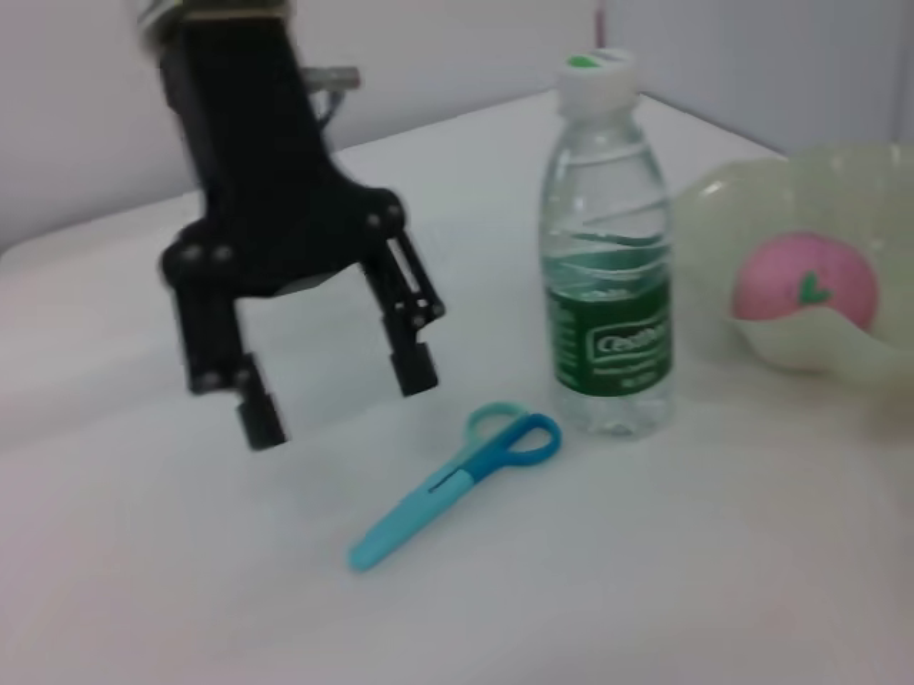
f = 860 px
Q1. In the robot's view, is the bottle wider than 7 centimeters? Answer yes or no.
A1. no

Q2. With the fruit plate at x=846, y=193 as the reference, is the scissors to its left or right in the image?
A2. left

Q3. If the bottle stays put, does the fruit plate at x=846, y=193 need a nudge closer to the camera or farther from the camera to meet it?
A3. closer

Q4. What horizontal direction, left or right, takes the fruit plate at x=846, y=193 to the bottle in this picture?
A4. left

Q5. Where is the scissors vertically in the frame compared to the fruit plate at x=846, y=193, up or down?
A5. down

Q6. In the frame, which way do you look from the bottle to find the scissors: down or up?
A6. down

